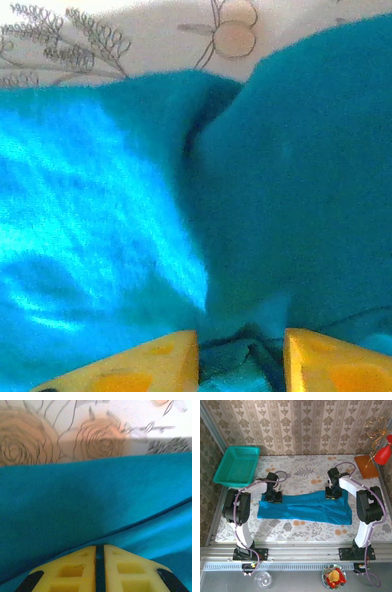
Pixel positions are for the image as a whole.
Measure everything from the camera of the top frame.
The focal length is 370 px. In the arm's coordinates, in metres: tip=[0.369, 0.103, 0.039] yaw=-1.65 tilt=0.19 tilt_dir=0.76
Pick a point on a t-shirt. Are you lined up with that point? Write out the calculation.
T-shirt: pixel (356, 171)
Going straight down, the gripper lands at: (245, 329)
Gap right in the picture ≈ 0.029 m
Gap up in the picture ≈ 0.042 m
Picture right, in the arm's axes = (cos(yaw), sin(yaw)) = (cos(-1.65), sin(-1.65)) = (-0.079, -0.997)
Picture up, in the arm's axes = (-sin(yaw), cos(yaw)) = (0.997, -0.079)
Move = gap right × picture right + gap up × picture up = 0.029 × (-0.079, -0.997) + 0.042 × (0.997, -0.079) = (0.040, -0.032) m
New position = tip + move = (0.369, 0.103) + (0.040, -0.032) = (0.409, 0.071) m
Length of the move = √(0.040² + (-0.032)²) = 0.051 m
Lined up (within 0.02 m)? 0.051 ≥ 0.02, so no
